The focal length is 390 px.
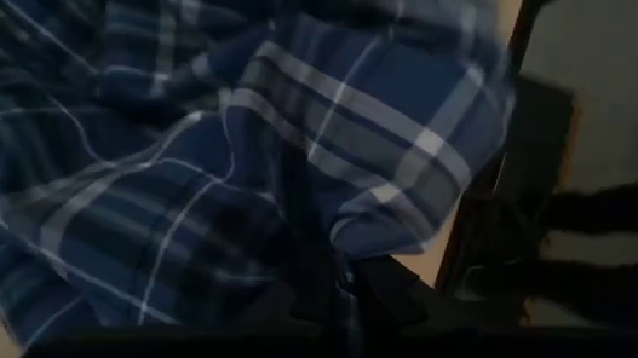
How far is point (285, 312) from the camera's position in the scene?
0.202 feet

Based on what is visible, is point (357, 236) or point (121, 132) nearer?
point (357, 236)

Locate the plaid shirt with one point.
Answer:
(216, 165)

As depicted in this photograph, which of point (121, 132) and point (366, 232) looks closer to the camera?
point (366, 232)

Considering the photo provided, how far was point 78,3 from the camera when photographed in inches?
9.78

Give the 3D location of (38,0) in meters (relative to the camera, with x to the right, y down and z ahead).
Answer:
(-0.181, -0.115, 0.242)

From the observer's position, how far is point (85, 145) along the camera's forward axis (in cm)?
22.0

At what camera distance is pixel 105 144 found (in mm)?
225

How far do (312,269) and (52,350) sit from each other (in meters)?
0.050

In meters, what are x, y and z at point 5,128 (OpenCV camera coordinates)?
(-0.171, -0.027, 0.204)

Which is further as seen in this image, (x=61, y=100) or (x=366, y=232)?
(x=61, y=100)

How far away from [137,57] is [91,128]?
0.053 meters

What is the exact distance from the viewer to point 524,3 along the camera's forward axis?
449 mm

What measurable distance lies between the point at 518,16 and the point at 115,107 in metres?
0.436

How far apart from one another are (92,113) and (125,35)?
0.173 ft

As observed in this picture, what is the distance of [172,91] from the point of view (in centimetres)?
23.7

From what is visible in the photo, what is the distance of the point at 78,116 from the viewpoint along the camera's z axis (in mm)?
227

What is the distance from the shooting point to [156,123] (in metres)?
0.243
